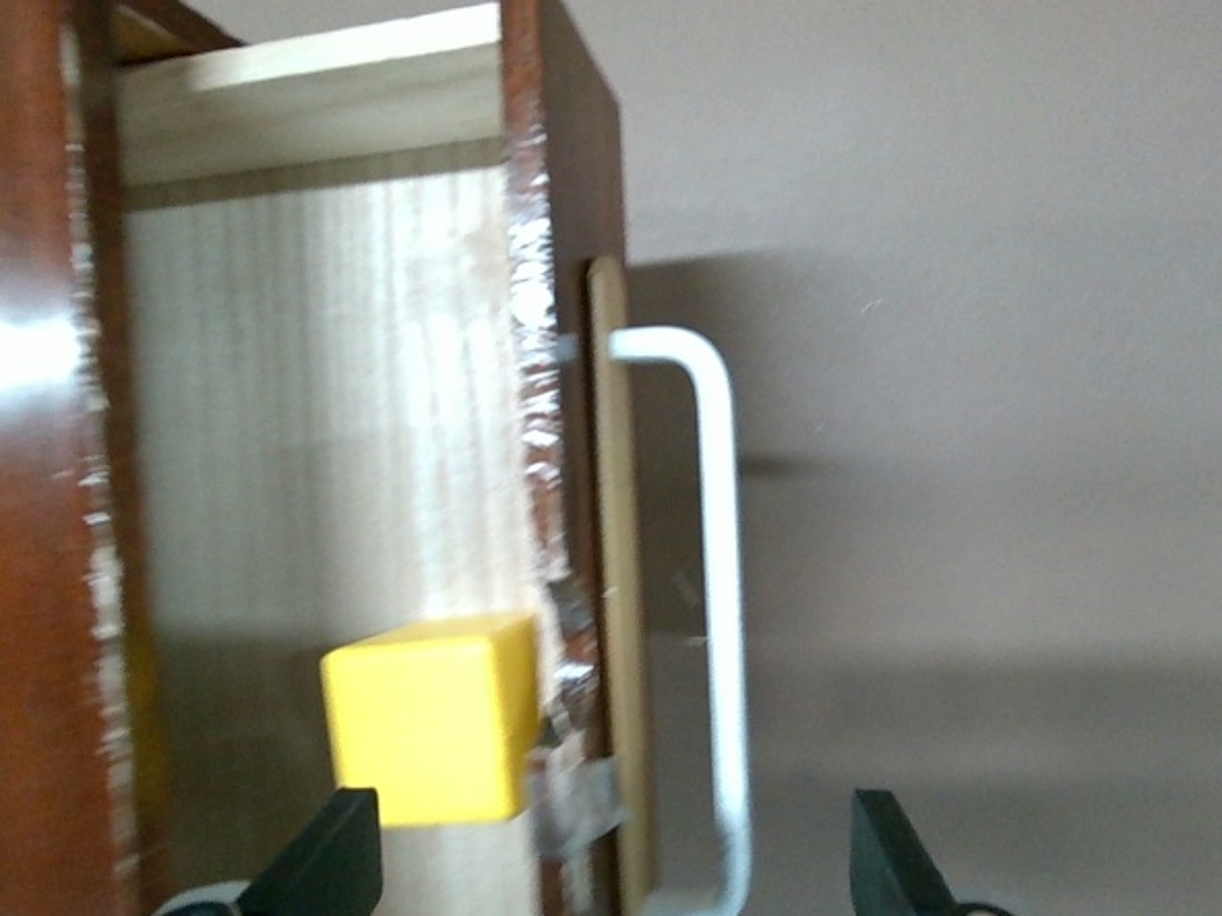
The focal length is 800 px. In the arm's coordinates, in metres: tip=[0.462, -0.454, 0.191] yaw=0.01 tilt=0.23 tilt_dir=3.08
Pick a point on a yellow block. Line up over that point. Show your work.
Yellow block: pixel (429, 701)
Going straight down, the gripper lands at: (748, 611)
Offset right in the picture ≈ -0.057 m
Offset up in the picture ≈ 0.012 m, ignoring height (the point only appears below the landing spot because of the viewpoint)
Picture right, in the arm's axes = (cos(yaw), sin(yaw)) = (cos(0.01), sin(0.01)) = (1.000, 0.010)
Picture up, in the arm's axes = (-sin(yaw), cos(yaw)) = (-0.010, 1.000)
Move = offset right × picture right + offset up × picture up = -0.057 × (1.000, 0.010) + 0.012 × (-0.010, 1.000) = (-0.057, 0.011) m
New position = tip + move = (0.462, -0.454) + (-0.057, 0.011) = (0.405, -0.443) m
Length of the move = √((-0.057)² + 0.011²) = 0.058 m
Lined up before the move (within 0.02 m)? 0.058 ≥ 0.02, so no
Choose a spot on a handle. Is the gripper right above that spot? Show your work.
Handle: pixel (677, 914)
Going straight down, the gripper lands at: (748, 611)
Offset right in the picture ≈ 0.003 m
Offset up in the picture ≈ -0.046 m
Picture right, in the arm's axes = (cos(yaw), sin(yaw)) = (cos(0.01), sin(0.01)) = (1.000, 0.010)
Picture up, in the arm's axes = (-sin(yaw), cos(yaw)) = (-0.010, 1.000)
Move = offset right × picture right + offset up × picture up = 0.003 × (1.000, 0.010) + (-0.046) × (-0.010, 1.000) = (0.003, -0.046) m
New position = tip + move = (0.462, -0.454) + (0.003, -0.046) = (0.465, -0.500) m
Length of the move = √(0.003² + (-0.046)²) = 0.046 m
Lined up (within 0.02 m)? 0.046 ≥ 0.02, so no
